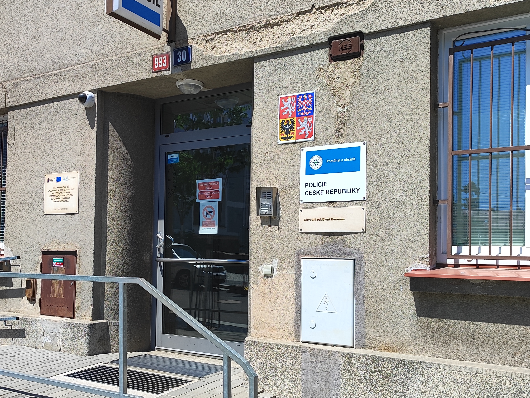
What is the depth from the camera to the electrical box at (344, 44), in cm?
393.3
